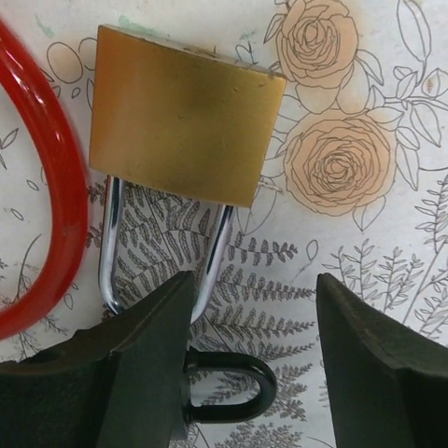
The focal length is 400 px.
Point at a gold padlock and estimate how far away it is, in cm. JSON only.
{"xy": [186, 126], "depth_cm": 12.3}
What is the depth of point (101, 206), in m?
0.15
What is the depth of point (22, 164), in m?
0.15
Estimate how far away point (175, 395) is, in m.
0.12
